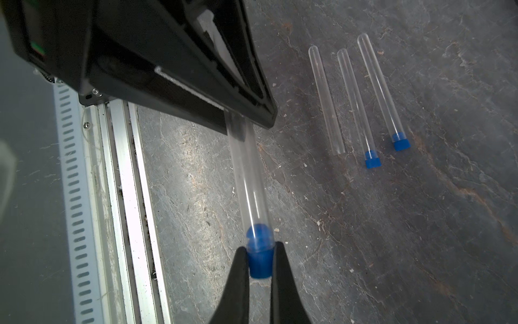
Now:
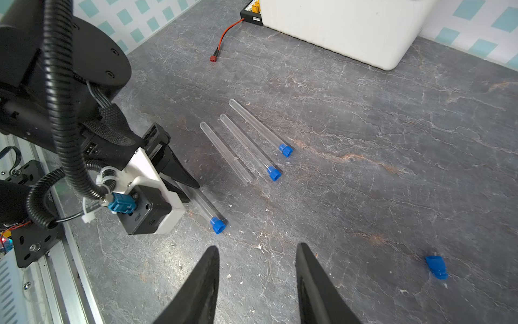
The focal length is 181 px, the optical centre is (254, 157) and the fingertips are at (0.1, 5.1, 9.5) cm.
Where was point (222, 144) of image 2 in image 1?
[327, 89]
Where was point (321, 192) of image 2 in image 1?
[412, 210]
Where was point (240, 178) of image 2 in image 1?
[329, 142]
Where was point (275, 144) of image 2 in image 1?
[390, 127]
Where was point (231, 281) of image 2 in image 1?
[277, 235]
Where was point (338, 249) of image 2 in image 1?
[396, 272]
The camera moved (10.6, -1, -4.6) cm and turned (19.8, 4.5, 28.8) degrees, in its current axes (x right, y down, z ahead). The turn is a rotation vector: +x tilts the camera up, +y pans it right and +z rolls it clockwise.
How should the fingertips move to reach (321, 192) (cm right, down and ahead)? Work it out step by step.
Match in image 1: (412, 210)
Lens distortion: small
Without the rotation = (412, 210) rotated by (-19.8, -4.5, -28.8) degrees = (422, 191)
Parallax in x = 422 - 321 = 101 px
Pixels from centre = 422 - 254 = 168 px
Depth = (focal length · move right - pixels from centre · move ahead) / parallax = (181 · 10.6 - 168 · (-4.6)) / 101 = (1918.6 - (-772.8)) / 101 = 2691.4 / 101 = 26.6 cm
Right of the camera ≈ 9.8 cm
Down from the camera ≈ 4.8 cm
Offset = (right, down, depth) - fingertips = (9.8, 4.8, 26.6) - (0.1, 5.1, 9.5) = (9.7, -0.3, 17.1) cm
Is that point where the fingertips would close? no
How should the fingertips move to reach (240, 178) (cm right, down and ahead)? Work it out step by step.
Match in image 1: (329, 142)
Lens distortion: small
Without the rotation = (329, 142) rotated by (-19.8, -4.5, -28.8) degrees = (312, 172)
Parallax in x = 312 - 240 = 72 px
Pixels from centre = 312 - 254 = 58 px
Depth = (focal length · move right - pixels from centre · move ahead) / parallax = (181 · 10.6 - 58 · (-4.6)) / 72 = (1918.6 - (-266.8)) / 72 = 2185.4 / 72 = 30.4 cm
Right of the camera ≈ -2.5 cm
Down from the camera ≈ 3.4 cm
Offset = (right, down, depth) - fingertips = (-2.5, 3.4, 30.4) - (0.1, 5.1, 9.5) = (-2.6, -1.7, 20.9) cm
Is that point where the fingertips would close? no
